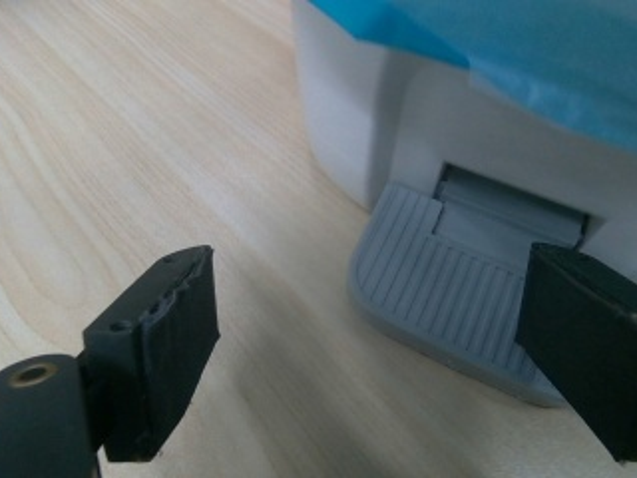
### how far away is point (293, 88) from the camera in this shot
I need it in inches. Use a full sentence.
The distance between the lens and point (293, 88) is 7.4 inches.

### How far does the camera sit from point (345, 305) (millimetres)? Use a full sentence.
The estimated depth of point (345, 305) from the camera is 130 millimetres.

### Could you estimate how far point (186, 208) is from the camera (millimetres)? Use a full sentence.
From where the picture was taken, point (186, 208) is about 151 millimetres away.

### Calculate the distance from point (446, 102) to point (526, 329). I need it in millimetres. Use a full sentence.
The distance of point (446, 102) from point (526, 329) is about 55 millimetres.

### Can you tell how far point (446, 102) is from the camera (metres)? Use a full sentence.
The estimated depth of point (446, 102) from the camera is 0.102 metres.

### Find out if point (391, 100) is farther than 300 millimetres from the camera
No

